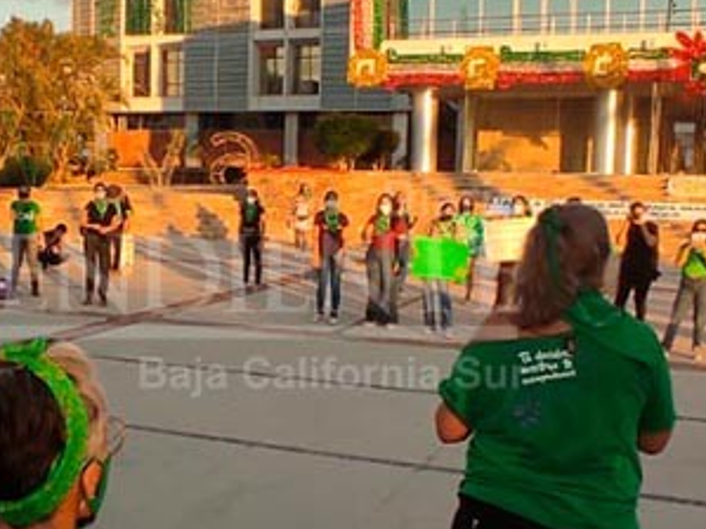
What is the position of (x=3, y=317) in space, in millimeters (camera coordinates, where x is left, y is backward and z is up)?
(4171, -13470, -633)

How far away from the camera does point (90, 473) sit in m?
1.71

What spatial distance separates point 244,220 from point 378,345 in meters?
4.96

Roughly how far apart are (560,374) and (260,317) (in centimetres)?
1131

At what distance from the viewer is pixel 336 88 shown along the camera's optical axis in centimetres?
5213

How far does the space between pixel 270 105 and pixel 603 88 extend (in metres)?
20.0

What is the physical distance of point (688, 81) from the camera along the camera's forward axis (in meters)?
34.8

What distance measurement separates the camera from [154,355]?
36.7 feet

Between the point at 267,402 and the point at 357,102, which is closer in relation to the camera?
the point at 267,402

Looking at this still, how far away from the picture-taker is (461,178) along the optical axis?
35.5 meters

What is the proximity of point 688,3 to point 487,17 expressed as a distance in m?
5.55

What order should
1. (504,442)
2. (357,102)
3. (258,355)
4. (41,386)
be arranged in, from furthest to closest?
(357,102) → (258,355) → (504,442) → (41,386)

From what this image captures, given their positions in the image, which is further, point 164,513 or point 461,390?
point 164,513

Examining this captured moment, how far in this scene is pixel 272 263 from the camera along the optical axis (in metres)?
21.4

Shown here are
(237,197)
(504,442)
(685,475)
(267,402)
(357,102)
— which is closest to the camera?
(504,442)

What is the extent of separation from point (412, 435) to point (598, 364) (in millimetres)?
5319

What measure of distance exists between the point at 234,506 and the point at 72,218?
77.8ft

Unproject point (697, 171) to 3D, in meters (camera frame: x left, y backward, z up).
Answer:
(-10.53, -39.30, 2.91)

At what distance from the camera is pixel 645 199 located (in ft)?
103

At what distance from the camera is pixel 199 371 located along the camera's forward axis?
1037 cm

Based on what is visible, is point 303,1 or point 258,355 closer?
point 258,355

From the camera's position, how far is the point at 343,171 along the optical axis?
38.7 metres

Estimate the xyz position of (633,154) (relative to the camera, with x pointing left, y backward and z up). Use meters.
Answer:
(-8.64, -39.26, 3.46)
